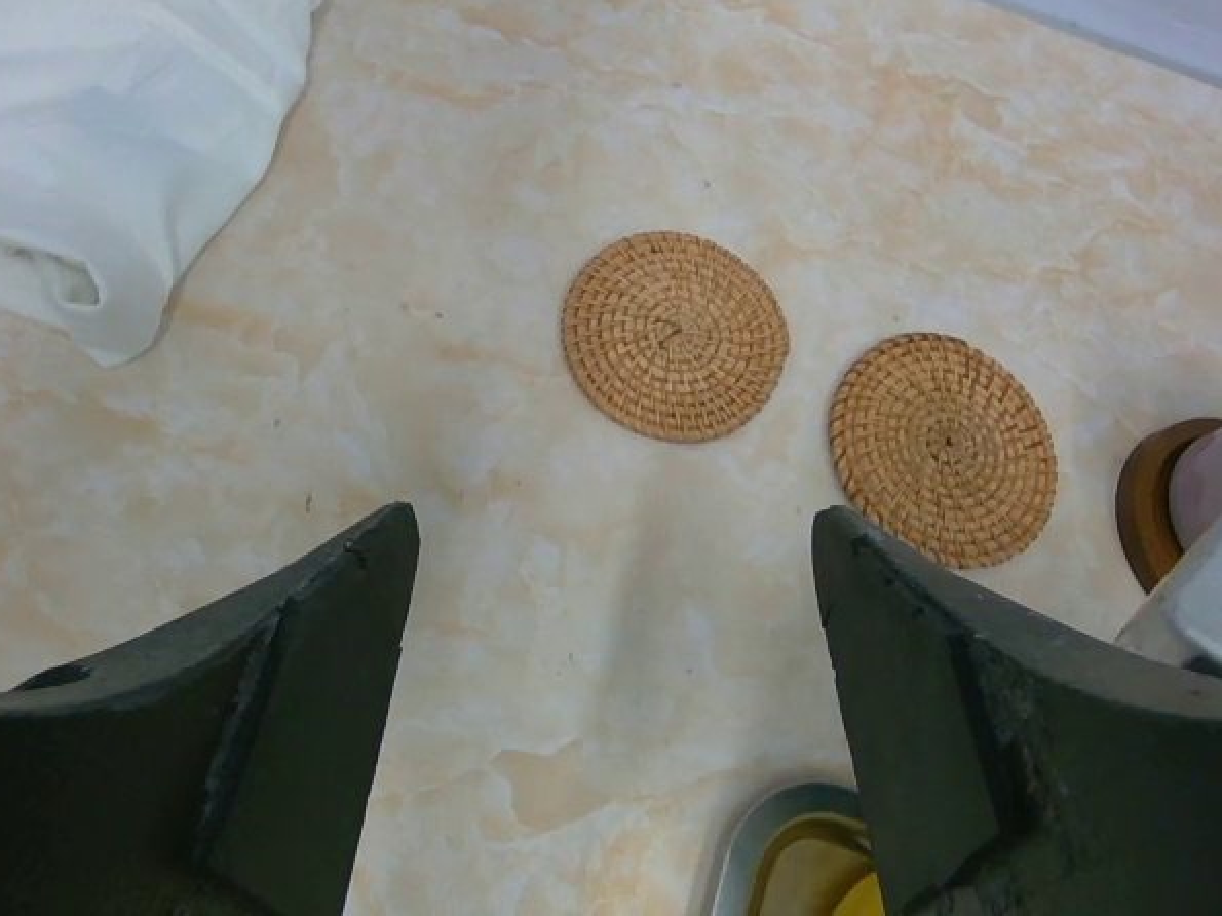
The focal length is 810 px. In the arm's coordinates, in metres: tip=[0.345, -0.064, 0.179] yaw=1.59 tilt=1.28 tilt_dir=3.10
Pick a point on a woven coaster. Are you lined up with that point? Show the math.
Woven coaster: at (674, 331)
Spot straight below the gripper: (535, 646)
Error right in the image ≈ 0.053 m
Error up in the image ≈ 0.131 m
Image right, in the arm's axes = (cos(yaw), sin(yaw)) = (cos(1.59), sin(1.59)) = (-0.019, 1.000)
Image up, in the arm's axes = (-sin(yaw), cos(yaw)) = (-1.000, -0.019)
Move = error right × image right + error up × image up = 0.053 × (-0.019, 1.000) + 0.131 × (-1.000, -0.019) = (-0.132, 0.051) m
New position = tip + move = (0.345, -0.064) + (-0.132, 0.051) = (0.213, -0.013) m
Distance to move = √((-0.132)² + 0.051²) = 0.142 m
Lined up (within 0.02 m)? 0.142 ≥ 0.02, so no
